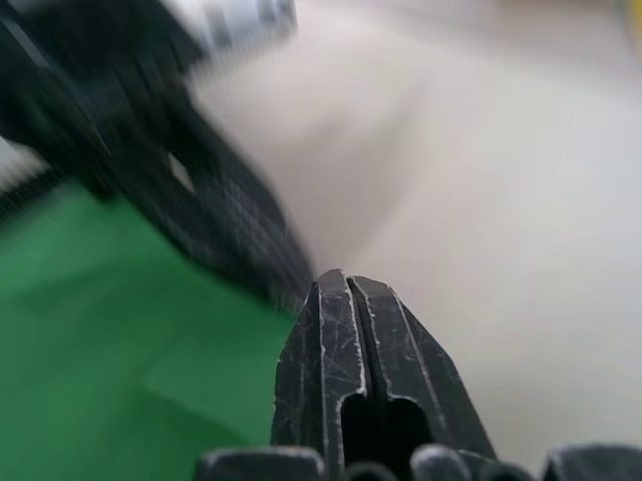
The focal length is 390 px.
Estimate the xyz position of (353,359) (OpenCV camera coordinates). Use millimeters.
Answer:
(5, 20, 63)

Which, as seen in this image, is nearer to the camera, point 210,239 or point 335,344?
point 335,344

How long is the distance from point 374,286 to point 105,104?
8.1 centimetres

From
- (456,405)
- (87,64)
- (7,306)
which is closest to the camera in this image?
(456,405)

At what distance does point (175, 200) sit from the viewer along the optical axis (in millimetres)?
107

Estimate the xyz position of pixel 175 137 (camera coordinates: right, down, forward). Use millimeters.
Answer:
(-42, -29, 114)

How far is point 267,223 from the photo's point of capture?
0.377 ft

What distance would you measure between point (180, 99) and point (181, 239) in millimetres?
39

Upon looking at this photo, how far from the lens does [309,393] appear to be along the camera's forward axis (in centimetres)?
6.0

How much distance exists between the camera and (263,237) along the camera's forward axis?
113mm

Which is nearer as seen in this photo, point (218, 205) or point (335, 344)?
point (335, 344)

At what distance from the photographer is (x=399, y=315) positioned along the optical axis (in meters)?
0.073

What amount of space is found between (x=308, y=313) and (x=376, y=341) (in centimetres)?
1.7

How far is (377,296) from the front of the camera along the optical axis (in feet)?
0.259

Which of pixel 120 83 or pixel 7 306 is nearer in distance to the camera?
pixel 120 83

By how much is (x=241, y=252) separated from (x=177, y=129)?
40 millimetres

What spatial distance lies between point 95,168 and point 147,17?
0.144ft

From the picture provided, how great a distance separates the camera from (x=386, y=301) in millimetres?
77

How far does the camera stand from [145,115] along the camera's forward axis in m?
0.107

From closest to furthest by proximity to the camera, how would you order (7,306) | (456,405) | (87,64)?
(456,405)
(87,64)
(7,306)

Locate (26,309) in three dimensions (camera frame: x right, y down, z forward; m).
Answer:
(-0.103, 0.025, 0.135)

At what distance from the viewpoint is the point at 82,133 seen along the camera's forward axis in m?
0.102
